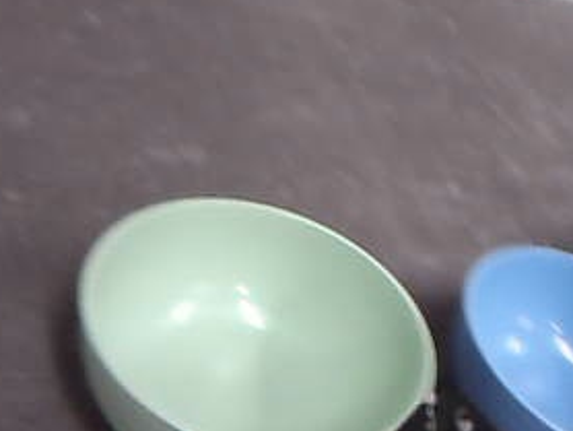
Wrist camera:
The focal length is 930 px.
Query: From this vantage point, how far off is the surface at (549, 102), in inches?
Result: Approximately 29.6 in
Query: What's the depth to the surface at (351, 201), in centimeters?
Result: Approximately 54.2 cm
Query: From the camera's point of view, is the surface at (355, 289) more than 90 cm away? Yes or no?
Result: No
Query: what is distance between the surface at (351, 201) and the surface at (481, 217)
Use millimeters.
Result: Approximately 92 mm
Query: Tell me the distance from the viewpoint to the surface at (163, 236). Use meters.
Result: Approximately 0.392 m
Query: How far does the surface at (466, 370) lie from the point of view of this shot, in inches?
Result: Approximately 16.0 in
